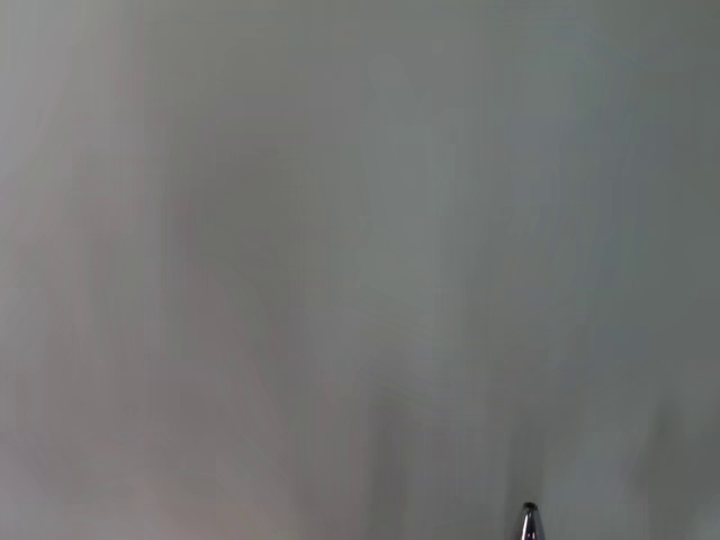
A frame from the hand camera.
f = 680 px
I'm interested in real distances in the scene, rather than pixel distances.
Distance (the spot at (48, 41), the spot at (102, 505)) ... 20.8 centimeters.
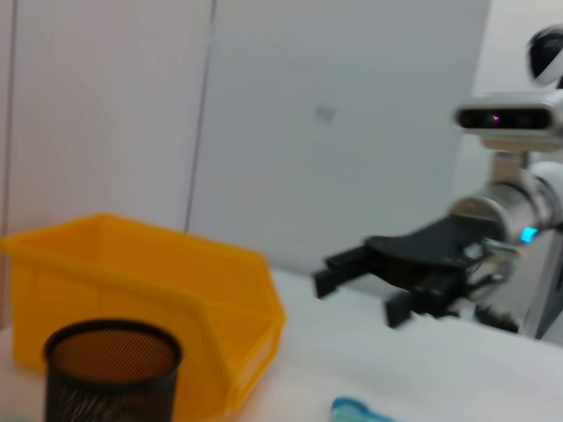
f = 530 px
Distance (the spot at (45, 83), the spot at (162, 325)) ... 27.2 centimeters.
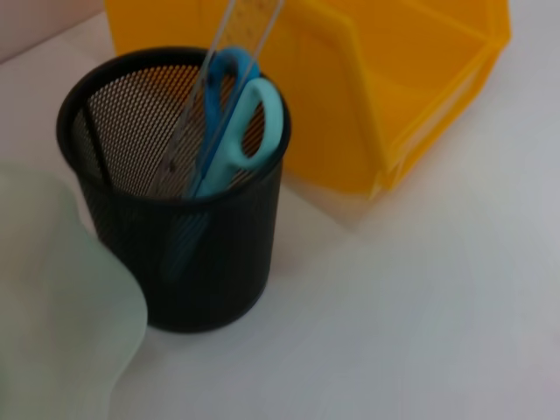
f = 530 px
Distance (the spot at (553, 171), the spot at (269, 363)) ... 21.7 centimeters.
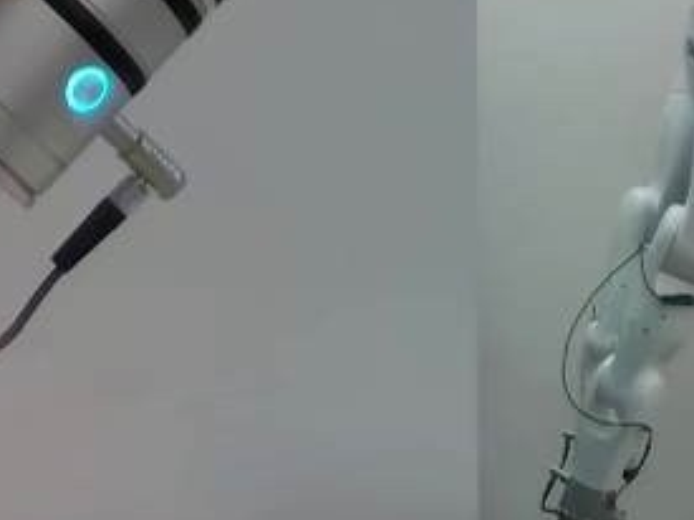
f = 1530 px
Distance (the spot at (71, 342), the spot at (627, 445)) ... 127.2 centimeters.
